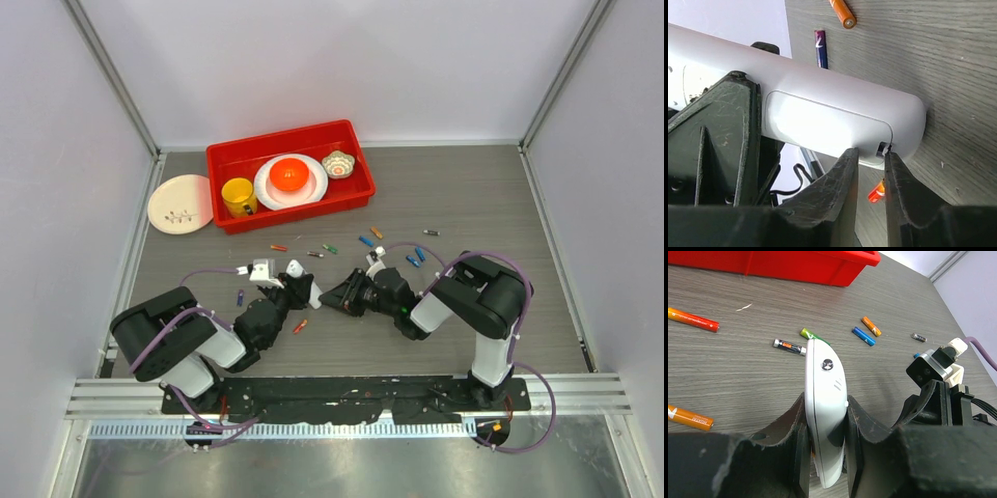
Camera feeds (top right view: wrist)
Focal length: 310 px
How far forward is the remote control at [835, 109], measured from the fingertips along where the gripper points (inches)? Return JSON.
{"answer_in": 0.4}
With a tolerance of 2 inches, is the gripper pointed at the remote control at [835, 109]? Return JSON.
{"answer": true}
